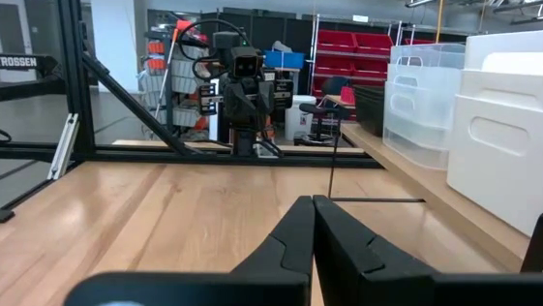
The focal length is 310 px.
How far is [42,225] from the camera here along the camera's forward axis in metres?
0.45

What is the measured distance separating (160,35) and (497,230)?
107.58 inches

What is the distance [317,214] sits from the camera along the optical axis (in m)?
0.09

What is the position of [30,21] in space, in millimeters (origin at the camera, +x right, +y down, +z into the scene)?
(-2736, -1490, 3597)

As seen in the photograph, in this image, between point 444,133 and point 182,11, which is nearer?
point 444,133

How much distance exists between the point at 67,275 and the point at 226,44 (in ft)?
1.50

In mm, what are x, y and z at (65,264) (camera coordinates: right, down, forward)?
(-242, 132, 371)

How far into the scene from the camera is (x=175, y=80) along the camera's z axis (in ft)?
8.65

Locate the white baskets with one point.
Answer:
(521, 143)

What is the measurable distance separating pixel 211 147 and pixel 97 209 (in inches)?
12.97

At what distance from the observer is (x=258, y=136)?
0.76 meters

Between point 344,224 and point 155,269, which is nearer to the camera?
point 344,224

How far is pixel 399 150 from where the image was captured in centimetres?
36.8

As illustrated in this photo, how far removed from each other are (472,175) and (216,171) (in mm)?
527

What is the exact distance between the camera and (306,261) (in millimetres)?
61

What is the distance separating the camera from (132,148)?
0.76 metres

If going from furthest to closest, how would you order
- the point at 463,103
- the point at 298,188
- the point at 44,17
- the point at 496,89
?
the point at 44,17 → the point at 298,188 → the point at 463,103 → the point at 496,89

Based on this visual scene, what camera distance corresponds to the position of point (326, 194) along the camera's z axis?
1.987 feet
